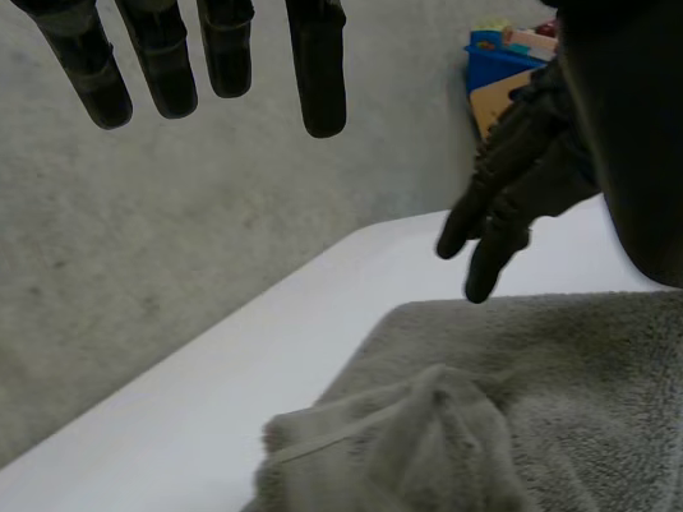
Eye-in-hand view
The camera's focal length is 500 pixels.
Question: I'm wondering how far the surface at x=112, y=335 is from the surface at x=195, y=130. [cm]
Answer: 31.1

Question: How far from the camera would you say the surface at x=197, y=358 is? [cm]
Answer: 62.8

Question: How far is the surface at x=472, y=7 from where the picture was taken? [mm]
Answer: 1410

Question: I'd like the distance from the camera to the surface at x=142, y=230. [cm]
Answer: 64.8

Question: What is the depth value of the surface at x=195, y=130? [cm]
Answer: 72.2

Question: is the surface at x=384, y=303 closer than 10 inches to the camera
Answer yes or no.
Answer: No

